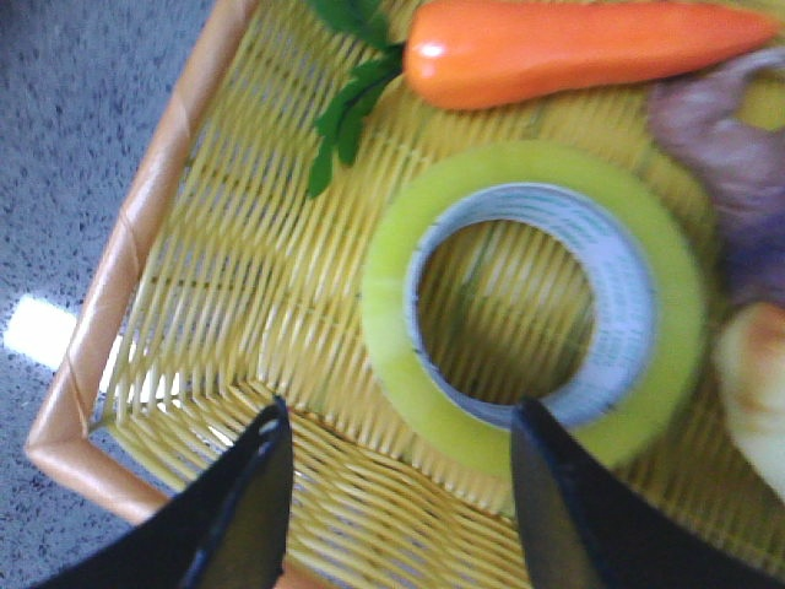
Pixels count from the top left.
Question: Are the jaws nearer the tape or the orange carrot at (478,54)?
A: the tape
B: the orange carrot
Answer: A

